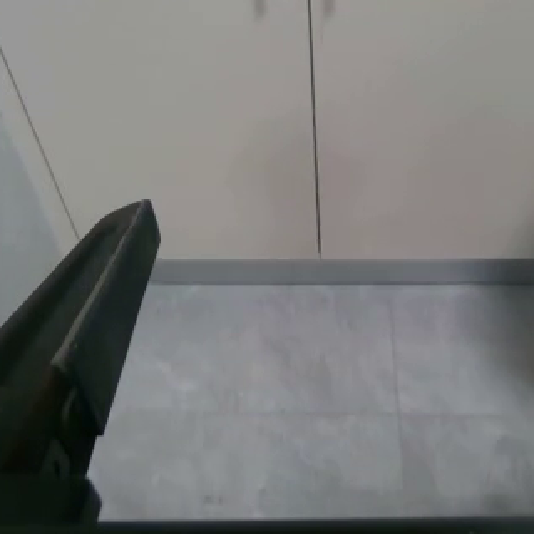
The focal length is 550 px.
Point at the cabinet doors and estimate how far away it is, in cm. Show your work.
Position in the image: (302, 82)
Opposite edges: (19, 95), (310, 95)
Size in pixels = 310 - 19 = 291 px
Actual size: about 40.5 cm
Depth = focal length * actual size / size in pixels = 550 * 40.5 / 291 = 76.5 cm
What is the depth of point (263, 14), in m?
0.68
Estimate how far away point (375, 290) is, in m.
1.05
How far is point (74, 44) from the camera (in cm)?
70.4
